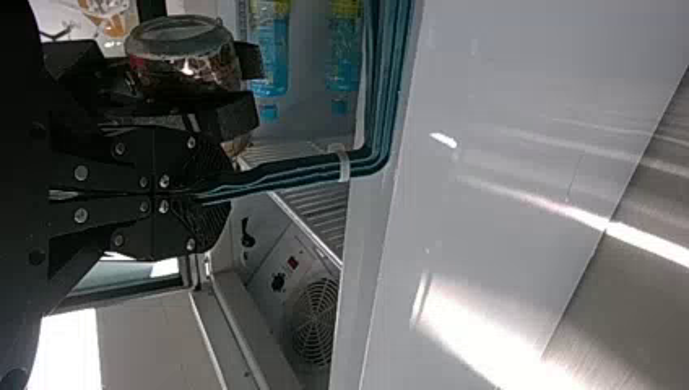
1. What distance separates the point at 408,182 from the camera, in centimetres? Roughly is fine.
23 centimetres
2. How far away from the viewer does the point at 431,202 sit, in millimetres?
258 millimetres
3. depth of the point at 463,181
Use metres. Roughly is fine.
0.27 metres
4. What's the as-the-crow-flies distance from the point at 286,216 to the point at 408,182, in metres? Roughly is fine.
0.56 metres
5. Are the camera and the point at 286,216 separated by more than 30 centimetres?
yes
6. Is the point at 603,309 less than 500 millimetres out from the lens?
no
